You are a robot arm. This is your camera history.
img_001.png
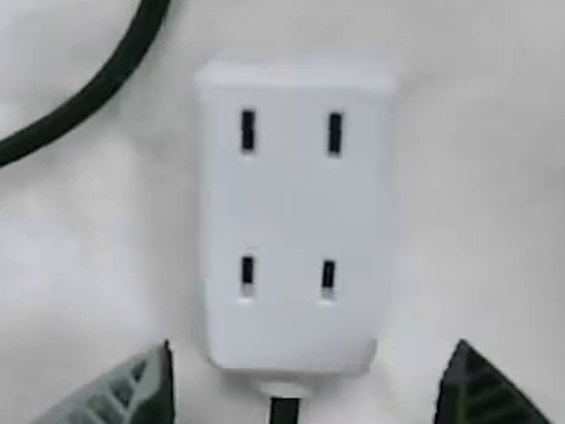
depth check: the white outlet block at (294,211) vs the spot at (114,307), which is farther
The spot at (114,307)
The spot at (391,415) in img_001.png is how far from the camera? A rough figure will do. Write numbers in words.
Fifteen centimetres
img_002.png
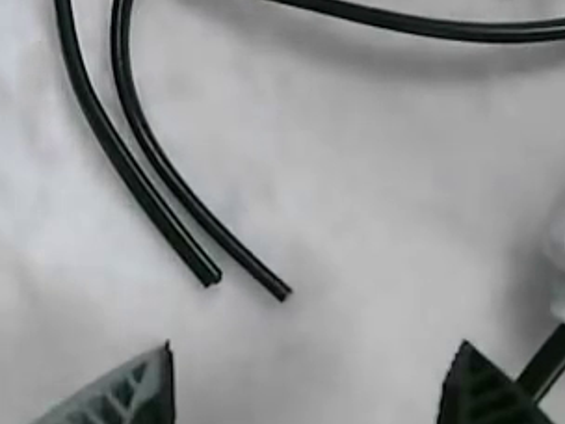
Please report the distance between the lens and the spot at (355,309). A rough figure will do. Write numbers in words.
Sixteen centimetres
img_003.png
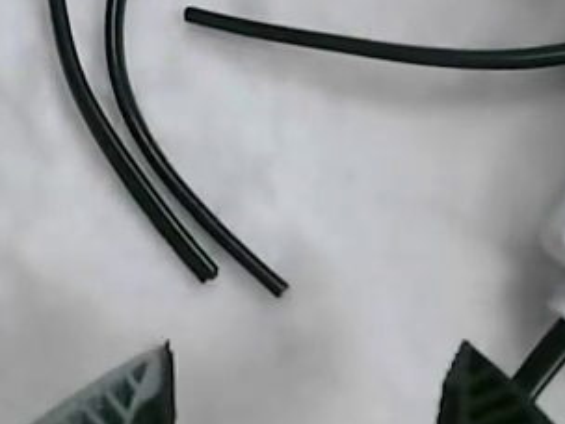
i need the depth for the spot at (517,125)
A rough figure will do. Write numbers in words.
Fifteen centimetres
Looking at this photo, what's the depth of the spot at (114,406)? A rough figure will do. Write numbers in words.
Eleven centimetres
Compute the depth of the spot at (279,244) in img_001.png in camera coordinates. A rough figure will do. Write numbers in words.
Twelve centimetres
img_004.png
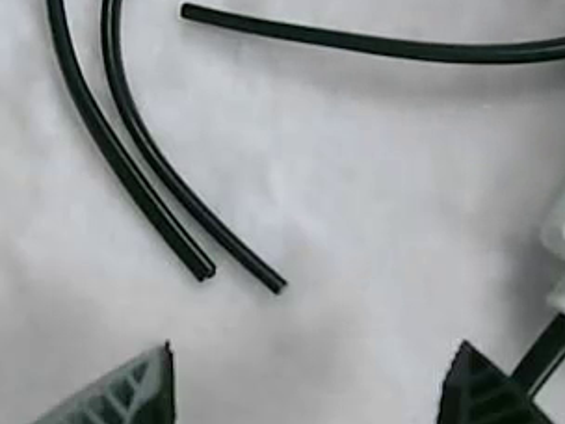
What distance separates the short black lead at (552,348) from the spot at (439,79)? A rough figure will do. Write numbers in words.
Five centimetres
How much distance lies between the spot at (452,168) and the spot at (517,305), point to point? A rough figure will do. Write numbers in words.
Three centimetres
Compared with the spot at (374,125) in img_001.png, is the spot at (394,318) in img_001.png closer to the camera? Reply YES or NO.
NO
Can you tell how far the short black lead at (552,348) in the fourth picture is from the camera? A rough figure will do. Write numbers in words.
Fourteen centimetres
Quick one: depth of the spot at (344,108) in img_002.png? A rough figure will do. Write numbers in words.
Sixteen centimetres
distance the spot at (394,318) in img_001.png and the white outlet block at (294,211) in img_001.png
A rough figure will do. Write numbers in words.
Four centimetres
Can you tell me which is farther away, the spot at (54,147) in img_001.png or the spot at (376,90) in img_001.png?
The spot at (54,147) in img_001.png
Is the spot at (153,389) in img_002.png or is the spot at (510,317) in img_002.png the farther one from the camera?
The spot at (510,317) in img_002.png
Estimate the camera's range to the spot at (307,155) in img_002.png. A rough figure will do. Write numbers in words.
Sixteen centimetres
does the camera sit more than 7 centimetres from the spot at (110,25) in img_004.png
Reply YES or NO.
YES
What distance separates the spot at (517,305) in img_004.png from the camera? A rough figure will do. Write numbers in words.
Fifteen centimetres
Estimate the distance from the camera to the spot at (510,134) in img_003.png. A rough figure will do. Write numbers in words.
Fifteen centimetres
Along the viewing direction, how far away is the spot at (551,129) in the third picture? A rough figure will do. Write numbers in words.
Fifteen centimetres
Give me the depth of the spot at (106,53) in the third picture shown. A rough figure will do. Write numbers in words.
Sixteen centimetres
